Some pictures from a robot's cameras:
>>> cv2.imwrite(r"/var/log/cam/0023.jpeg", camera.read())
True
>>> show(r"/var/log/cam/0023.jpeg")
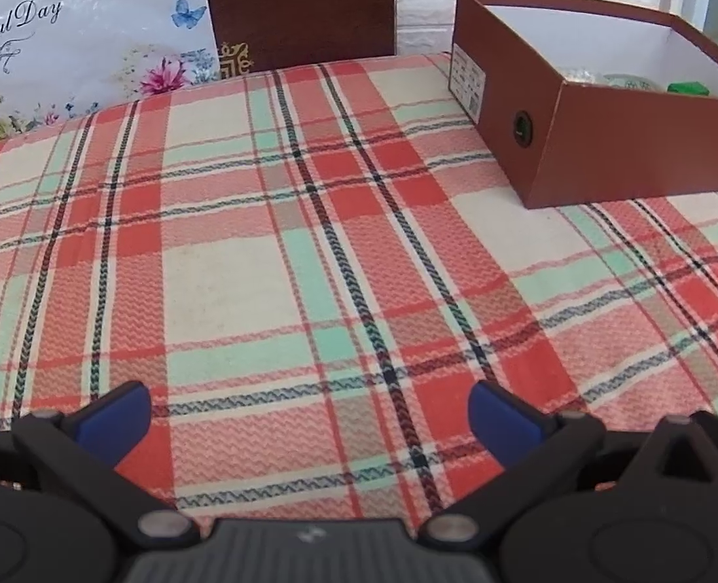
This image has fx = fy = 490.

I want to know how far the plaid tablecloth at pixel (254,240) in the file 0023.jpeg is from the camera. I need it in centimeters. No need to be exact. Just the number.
32
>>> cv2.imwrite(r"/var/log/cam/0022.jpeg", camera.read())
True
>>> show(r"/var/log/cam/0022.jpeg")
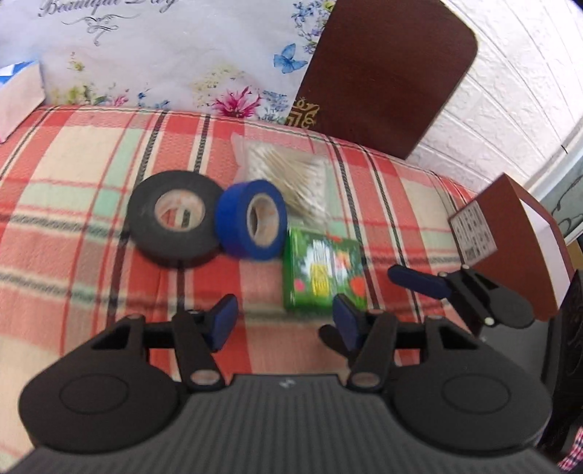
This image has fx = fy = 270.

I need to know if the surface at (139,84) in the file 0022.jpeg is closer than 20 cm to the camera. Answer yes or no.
No
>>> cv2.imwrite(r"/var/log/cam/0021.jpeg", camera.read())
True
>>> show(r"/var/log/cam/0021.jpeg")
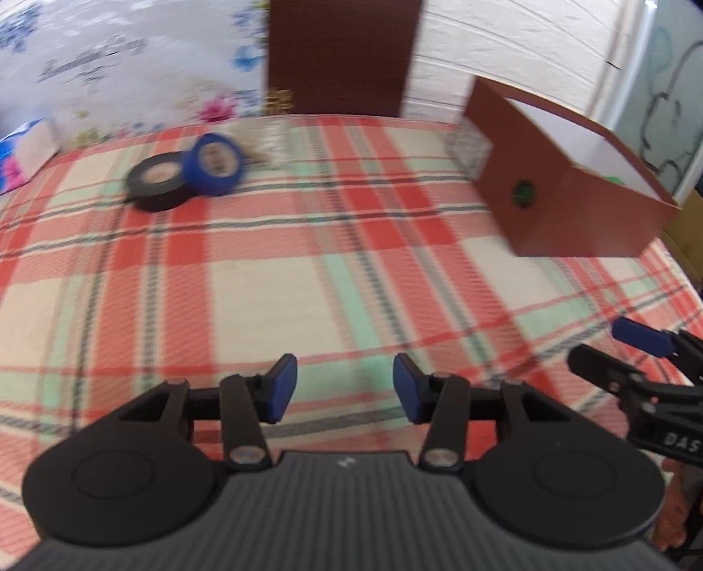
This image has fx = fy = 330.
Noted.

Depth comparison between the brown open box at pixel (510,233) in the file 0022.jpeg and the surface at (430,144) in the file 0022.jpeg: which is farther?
surface at (430,144) in the file 0022.jpeg
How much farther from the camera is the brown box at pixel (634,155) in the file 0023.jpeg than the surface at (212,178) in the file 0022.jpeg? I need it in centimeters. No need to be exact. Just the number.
9
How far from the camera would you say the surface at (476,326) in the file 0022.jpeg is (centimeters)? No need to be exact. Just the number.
15
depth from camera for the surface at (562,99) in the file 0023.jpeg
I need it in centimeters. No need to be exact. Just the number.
27
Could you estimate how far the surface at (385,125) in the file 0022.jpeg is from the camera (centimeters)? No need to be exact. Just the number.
34
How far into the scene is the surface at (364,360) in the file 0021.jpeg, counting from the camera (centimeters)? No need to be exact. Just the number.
19
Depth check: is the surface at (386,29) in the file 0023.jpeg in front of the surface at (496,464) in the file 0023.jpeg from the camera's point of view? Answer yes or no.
No
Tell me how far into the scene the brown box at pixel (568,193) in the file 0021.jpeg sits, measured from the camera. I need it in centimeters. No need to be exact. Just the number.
21
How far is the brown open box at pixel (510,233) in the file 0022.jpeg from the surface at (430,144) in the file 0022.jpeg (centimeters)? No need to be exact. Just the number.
24
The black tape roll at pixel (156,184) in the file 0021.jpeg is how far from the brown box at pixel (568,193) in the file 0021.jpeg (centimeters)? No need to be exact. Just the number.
35
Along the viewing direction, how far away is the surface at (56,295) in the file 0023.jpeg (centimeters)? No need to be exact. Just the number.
28
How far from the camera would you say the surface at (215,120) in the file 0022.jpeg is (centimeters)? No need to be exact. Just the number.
28
